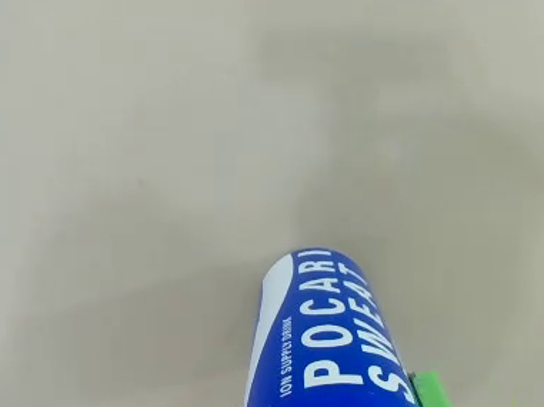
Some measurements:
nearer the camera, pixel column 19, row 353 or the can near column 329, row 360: can near column 329, row 360
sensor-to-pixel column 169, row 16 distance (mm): 199
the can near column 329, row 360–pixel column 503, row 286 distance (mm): 136
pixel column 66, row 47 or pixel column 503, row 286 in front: pixel column 66, row 47
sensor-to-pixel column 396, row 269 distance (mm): 227
